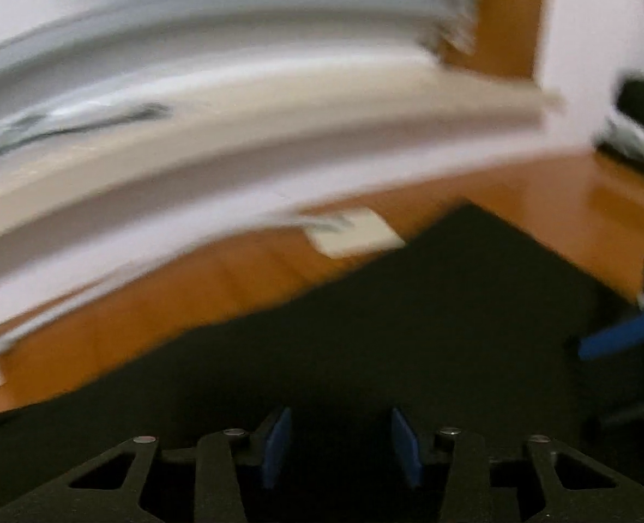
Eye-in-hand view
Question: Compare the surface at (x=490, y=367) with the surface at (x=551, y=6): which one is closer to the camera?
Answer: the surface at (x=490, y=367)

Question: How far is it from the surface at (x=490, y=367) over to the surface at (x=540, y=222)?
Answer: 24.9 cm

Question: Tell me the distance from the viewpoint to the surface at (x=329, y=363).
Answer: 18.2 cm

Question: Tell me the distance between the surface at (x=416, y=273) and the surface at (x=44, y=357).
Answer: 25.9 cm

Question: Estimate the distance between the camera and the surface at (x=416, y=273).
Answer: 25.0 cm

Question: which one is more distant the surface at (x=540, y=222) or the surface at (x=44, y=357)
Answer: the surface at (x=540, y=222)

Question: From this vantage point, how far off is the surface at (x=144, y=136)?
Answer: 24.2 cm

